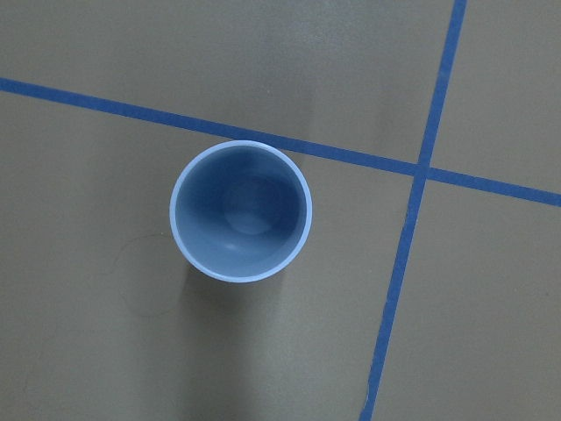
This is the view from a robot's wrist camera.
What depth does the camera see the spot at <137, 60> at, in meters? Around 0.321 meters.
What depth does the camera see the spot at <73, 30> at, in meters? Around 0.319 meters.
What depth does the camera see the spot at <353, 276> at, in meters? Around 0.336 meters.
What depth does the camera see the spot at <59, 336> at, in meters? Around 0.337 meters.
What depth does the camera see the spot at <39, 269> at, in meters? Around 0.333 meters.
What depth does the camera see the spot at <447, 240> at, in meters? Around 0.334 meters.
